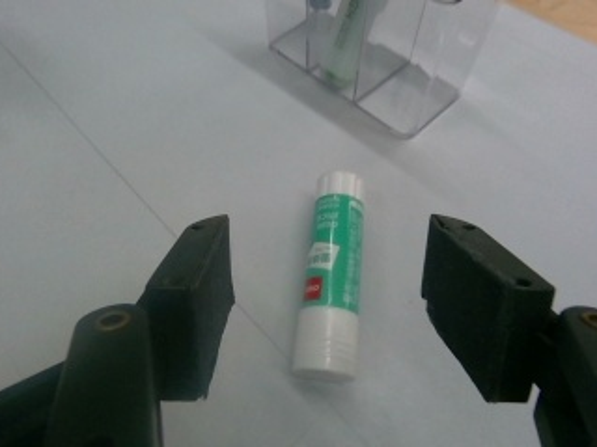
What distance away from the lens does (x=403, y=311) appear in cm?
19.2

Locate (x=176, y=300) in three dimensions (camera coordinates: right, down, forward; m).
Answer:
(-0.021, 0.014, 0.071)

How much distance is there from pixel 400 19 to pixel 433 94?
5.1cm

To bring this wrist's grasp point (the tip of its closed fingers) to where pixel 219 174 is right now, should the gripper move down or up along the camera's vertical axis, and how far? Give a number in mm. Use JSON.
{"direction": "up", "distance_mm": 35}

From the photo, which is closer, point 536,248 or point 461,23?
point 461,23

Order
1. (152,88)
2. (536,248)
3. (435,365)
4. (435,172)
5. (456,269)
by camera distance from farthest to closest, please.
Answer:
(152,88) > (435,172) > (536,248) > (435,365) > (456,269)

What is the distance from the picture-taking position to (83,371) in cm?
5.6

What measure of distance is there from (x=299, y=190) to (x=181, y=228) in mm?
67

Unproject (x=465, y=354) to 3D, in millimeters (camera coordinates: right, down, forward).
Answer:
(34, 27, 83)

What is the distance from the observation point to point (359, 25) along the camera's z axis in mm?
209

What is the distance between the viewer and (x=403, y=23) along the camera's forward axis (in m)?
0.189

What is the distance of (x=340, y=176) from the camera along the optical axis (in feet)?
0.656

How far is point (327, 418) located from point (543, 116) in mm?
218

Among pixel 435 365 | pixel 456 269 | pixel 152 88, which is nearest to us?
pixel 456 269

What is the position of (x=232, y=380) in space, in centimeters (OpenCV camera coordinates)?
(-2.9, 7.0, 17.9)

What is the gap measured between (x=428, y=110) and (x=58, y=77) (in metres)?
0.247

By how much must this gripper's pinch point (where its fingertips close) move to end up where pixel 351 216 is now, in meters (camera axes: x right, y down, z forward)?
(0.018, -0.009, 0.077)

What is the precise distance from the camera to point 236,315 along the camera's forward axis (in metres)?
0.193

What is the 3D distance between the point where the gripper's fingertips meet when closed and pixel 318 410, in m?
0.094

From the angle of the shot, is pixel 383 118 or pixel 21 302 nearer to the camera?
pixel 21 302

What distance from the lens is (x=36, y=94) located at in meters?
0.268

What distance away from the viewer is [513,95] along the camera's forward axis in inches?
10.21

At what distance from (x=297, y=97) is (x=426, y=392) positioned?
0.608 ft

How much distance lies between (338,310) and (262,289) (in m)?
0.047

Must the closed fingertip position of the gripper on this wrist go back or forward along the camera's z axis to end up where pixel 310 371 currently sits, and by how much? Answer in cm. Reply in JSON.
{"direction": "forward", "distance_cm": 4.6}

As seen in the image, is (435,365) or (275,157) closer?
(435,365)

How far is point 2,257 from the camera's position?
0.209 m
